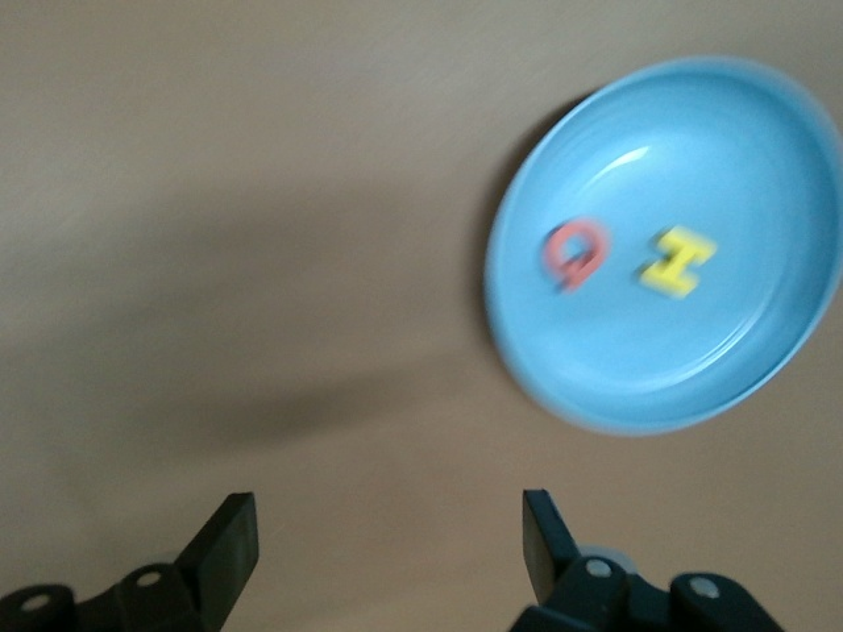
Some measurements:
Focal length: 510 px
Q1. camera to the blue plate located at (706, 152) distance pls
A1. Close to 27.0 cm.

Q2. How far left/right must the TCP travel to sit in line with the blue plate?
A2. 16.3 cm right.

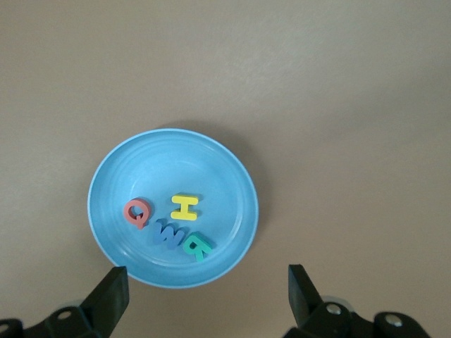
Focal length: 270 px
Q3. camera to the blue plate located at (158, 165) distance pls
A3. Close to 32.4 cm.

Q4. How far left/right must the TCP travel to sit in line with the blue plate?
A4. 6.8 cm left.

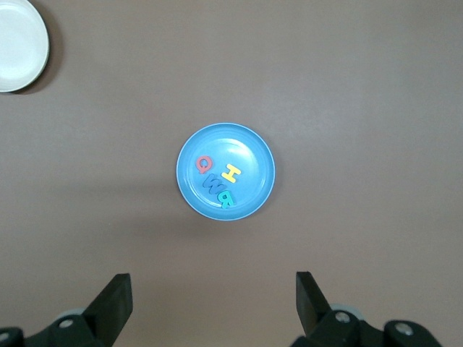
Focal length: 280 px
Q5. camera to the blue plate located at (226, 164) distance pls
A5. Close to 57.9 cm.

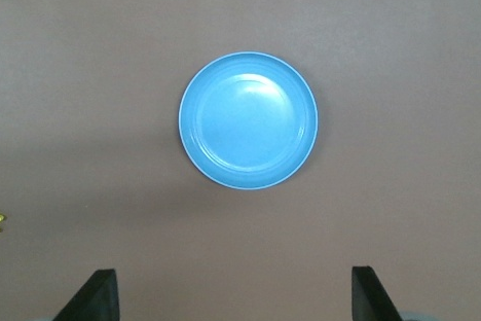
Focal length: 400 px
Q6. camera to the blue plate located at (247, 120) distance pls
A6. Close to 58.6 cm.

